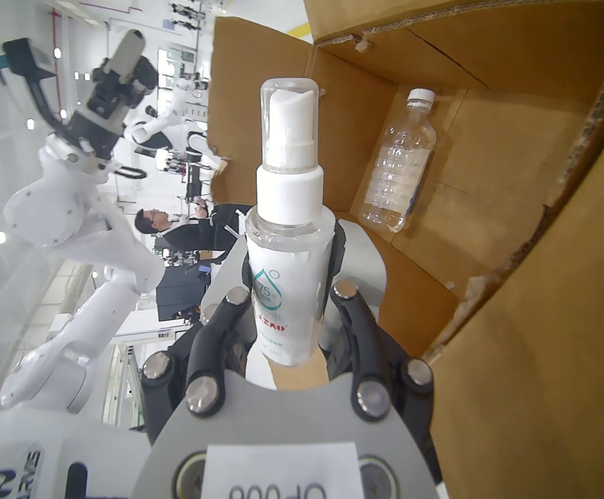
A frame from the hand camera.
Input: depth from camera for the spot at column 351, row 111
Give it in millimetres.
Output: approximately 330 mm
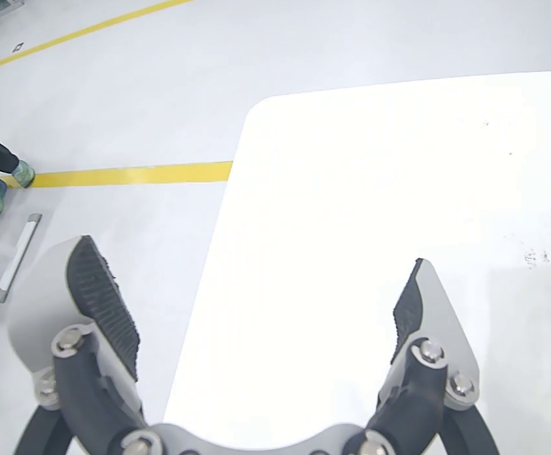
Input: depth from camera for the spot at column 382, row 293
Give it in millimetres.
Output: approximately 372 mm
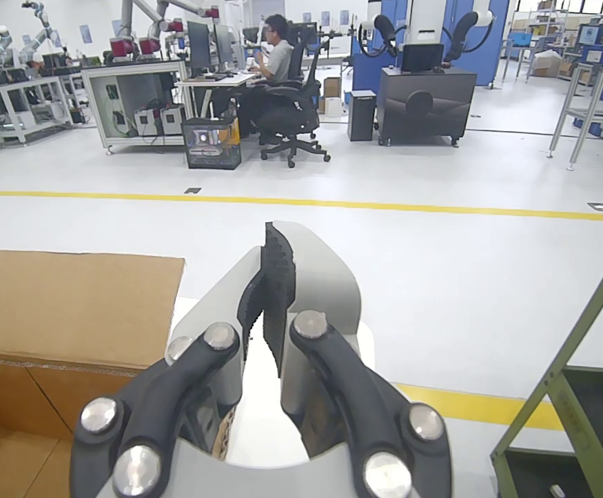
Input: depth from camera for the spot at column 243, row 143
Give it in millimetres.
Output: approximately 3494 mm
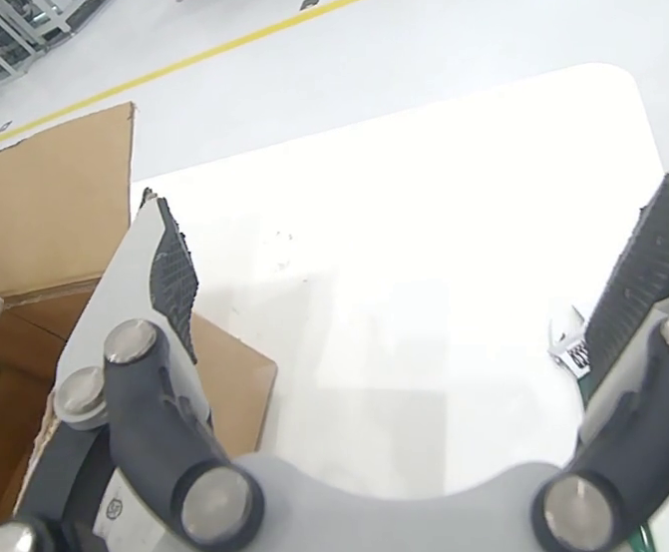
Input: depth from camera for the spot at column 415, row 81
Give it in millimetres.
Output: approximately 1544 mm
